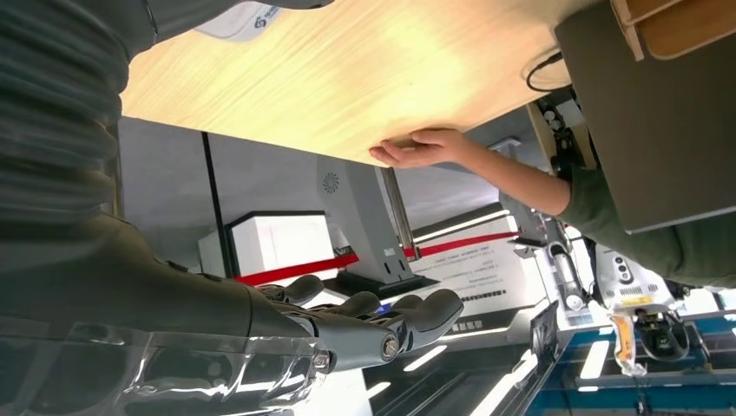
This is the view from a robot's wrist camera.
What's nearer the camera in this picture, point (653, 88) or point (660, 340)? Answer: Point (653, 88), I think.
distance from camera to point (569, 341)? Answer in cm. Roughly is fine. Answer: Approximately 469 centimetres.
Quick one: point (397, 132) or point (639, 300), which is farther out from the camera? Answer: Probably point (639, 300).
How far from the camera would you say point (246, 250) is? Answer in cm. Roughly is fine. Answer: Roughly 338 centimetres.
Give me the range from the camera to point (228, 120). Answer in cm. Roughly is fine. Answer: Looks like 43 centimetres.
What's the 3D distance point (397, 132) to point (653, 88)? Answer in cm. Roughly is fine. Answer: 35 centimetres or so.
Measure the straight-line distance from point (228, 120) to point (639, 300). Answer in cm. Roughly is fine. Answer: Around 191 centimetres, point to point.
